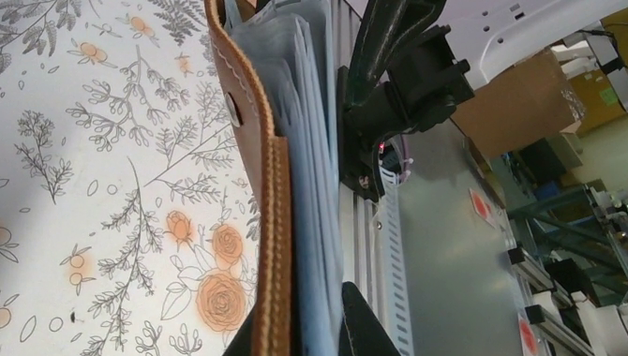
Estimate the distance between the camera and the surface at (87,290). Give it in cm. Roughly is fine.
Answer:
I'd say 21 cm.
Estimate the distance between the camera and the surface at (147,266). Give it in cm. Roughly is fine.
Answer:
I'd say 24 cm.
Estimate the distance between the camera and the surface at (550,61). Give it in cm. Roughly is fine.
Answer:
I'd say 78 cm.
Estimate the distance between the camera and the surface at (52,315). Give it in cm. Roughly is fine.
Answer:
I'd say 19 cm.
